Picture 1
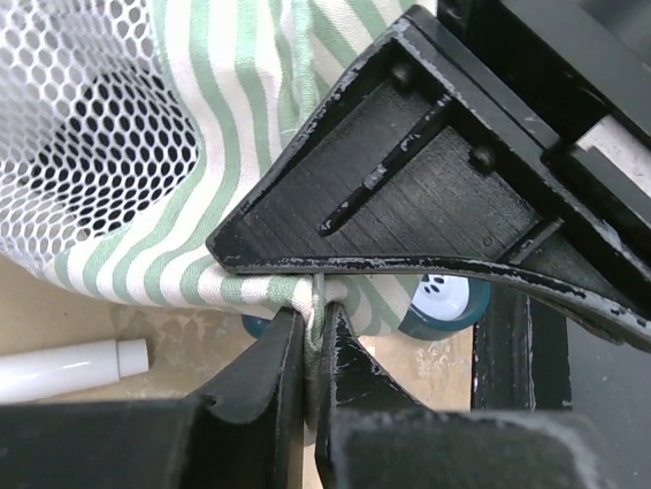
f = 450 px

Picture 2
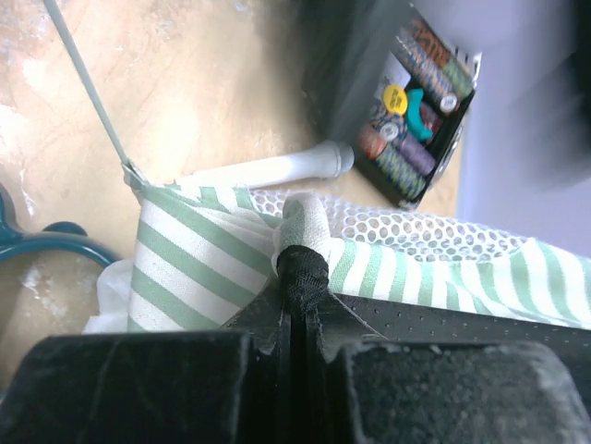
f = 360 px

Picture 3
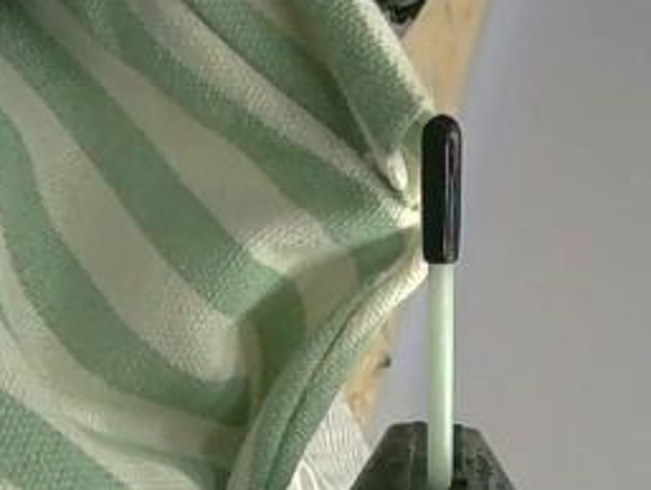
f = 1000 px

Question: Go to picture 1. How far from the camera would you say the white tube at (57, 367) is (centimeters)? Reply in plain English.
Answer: About 31.0 centimeters from the camera.

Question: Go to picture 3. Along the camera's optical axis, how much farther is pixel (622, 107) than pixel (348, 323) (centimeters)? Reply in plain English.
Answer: Close to 51.9 centimeters.

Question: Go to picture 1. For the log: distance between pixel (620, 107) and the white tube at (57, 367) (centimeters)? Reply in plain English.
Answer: ~34.7 centimeters

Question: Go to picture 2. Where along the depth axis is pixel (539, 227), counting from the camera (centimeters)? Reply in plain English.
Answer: 54.4 centimeters.

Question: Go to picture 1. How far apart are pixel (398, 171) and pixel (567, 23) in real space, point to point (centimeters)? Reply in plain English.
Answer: That's roughly 5.0 centimeters.

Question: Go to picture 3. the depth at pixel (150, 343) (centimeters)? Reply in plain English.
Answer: Its depth is about 13.1 centimeters.

